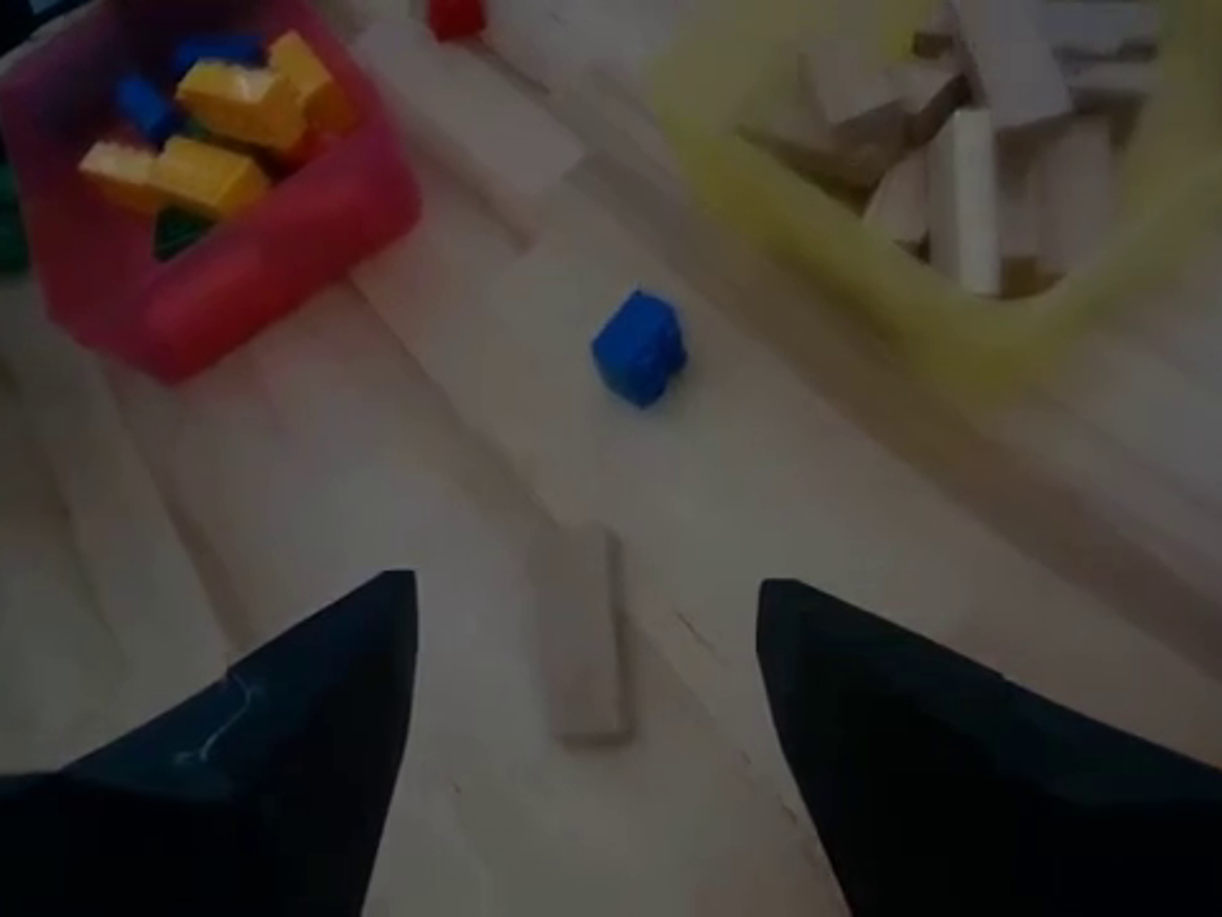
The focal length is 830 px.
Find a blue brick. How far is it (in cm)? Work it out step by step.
Location: (637, 345)
Opposite edges: (610, 391), (674, 305)
Span in pixels = √((674 − 610)² + (391 − 305)²) = 107 px
True span ≈ 4.2 cm
Depth = focal length × true span ÷ span in pixels = 830 × 4.2 ÷ 107 = 32.6 cm
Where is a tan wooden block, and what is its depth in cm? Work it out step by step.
Location: (586, 640)
Opposite edges: (575, 524), (586, 746)
Span in pixels = √((586 − 575)² + (746 − 524)²) = 222 px
True span ≈ 7.9 cm
Depth = focal length × true span ÷ span in pixels = 830 × 7.9 ÷ 222 = 29.5 cm
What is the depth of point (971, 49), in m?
0.311
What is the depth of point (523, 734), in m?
0.297
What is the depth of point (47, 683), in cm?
37.3
